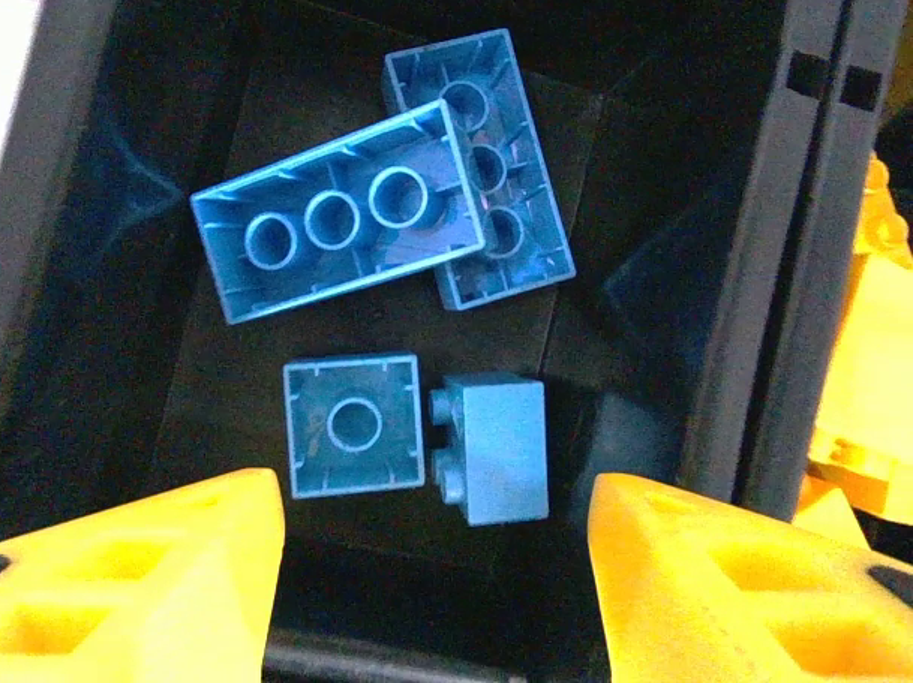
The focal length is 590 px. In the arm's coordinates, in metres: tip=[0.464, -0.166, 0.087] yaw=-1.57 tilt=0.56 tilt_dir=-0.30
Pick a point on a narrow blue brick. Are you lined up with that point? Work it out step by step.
Narrow blue brick: pixel (354, 435)
Going straight down, the gripper lands at: (401, 446)
Offset right in the image ≈ -0.011 m
Offset up in the image ≈ 0.003 m
Image right, in the arm's axes = (cos(yaw), sin(yaw)) = (cos(-1.57), sin(-1.57)) = (0.001, -1.000)
Image up, in the arm's axes = (-sin(yaw), cos(yaw)) = (1.000, 0.001)
Move = offset right · image right + offset up · image up = -0.011 · (0.001, -1.000) + 0.003 · (1.000, 0.001) = (0.003, 0.011) m
Goal = tip + move = (0.464, -0.166) + (0.003, 0.011) = (0.467, -0.155) m
Length of the move = √(0.003² + 0.011²) = 0.011 m
Lined up (within 0.02 m)? 0.011 < 0.02, so yes
